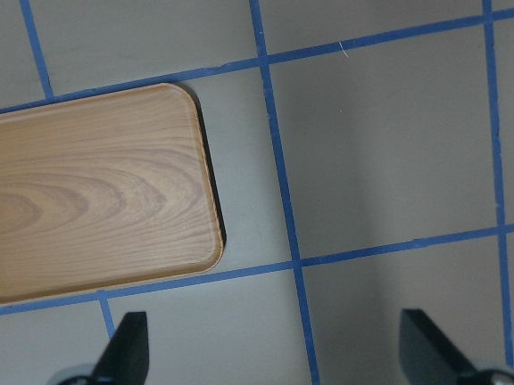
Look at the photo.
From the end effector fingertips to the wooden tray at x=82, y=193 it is 0.379 m.
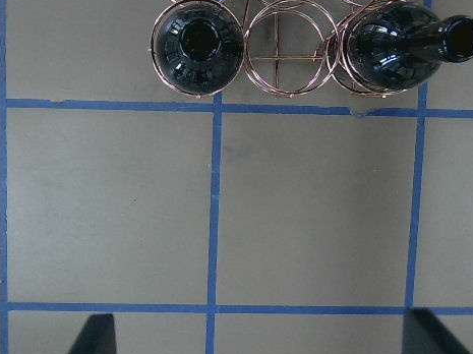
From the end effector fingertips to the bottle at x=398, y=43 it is 0.267 m.
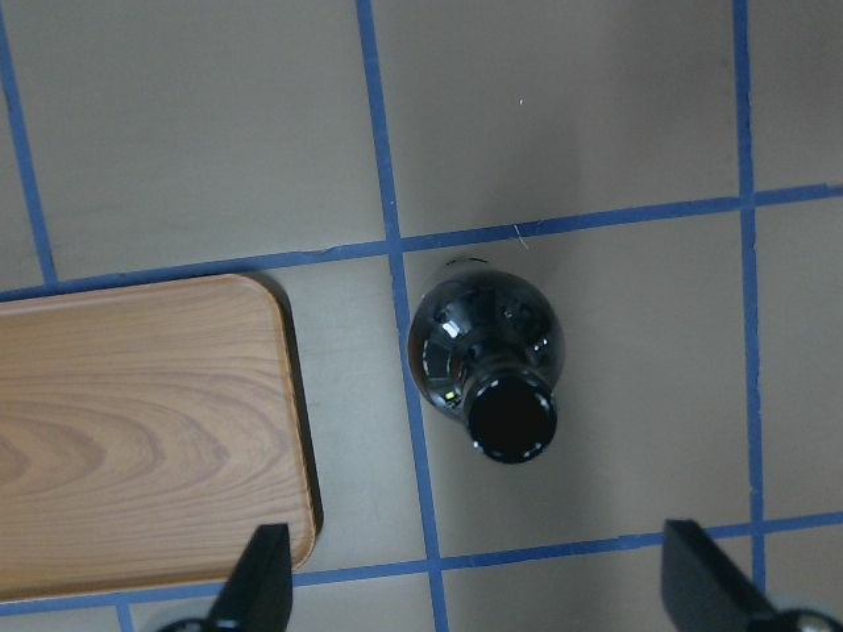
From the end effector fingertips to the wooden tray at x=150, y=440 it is 0.356 m.
